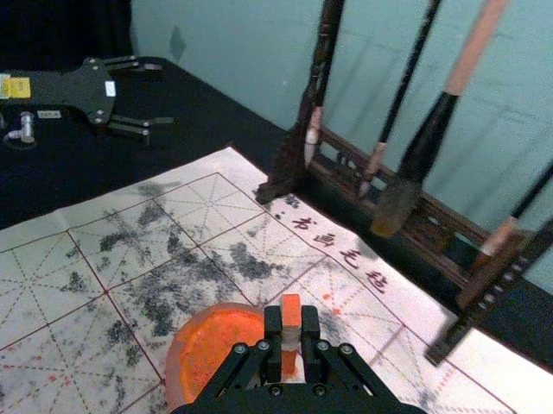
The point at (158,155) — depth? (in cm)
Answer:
Somewhere near 48.7 centimeters.
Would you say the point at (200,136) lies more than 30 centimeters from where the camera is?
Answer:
Yes
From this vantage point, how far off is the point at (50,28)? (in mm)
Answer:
The depth is 745 millimeters.
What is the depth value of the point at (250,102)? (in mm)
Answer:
627 millimeters, roughly.
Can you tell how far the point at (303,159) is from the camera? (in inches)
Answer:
That's 15.9 inches.
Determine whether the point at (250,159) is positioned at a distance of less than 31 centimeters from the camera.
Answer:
No
